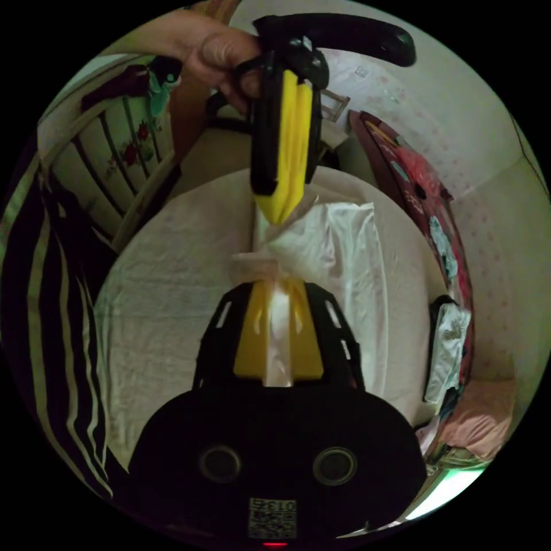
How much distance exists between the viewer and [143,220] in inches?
28.22

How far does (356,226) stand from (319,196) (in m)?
0.096

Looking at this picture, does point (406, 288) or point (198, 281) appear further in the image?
point (406, 288)

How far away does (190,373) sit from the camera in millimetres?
162

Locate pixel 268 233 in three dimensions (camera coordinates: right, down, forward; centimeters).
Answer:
(-1.3, -6.7, 22.6)

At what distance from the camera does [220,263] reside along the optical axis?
0.663 ft

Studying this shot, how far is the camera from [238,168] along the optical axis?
1166 mm

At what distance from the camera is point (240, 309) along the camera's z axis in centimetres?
8.8

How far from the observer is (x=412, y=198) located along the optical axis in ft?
2.134

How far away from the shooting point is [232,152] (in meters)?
1.205

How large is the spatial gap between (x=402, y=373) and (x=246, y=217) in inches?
17.88

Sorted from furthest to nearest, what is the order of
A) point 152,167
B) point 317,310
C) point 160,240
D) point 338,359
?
point 152,167 → point 160,240 → point 317,310 → point 338,359

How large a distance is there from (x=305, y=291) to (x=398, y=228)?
0.449 meters

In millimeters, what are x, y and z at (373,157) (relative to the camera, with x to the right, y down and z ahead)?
(697, -888, 838)

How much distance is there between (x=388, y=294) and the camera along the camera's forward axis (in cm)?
29.0

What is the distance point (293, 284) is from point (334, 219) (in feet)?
0.751

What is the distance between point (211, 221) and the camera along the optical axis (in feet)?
0.694

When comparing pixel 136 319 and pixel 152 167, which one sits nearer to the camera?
pixel 136 319

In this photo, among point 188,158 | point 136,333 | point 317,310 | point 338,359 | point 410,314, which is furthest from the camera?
point 188,158

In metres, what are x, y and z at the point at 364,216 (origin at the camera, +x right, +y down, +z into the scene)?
(0.192, -0.140, 0.309)

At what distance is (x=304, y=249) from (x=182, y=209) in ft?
0.638

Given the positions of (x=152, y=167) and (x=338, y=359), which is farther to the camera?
(x=152, y=167)

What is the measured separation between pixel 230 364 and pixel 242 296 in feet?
0.144
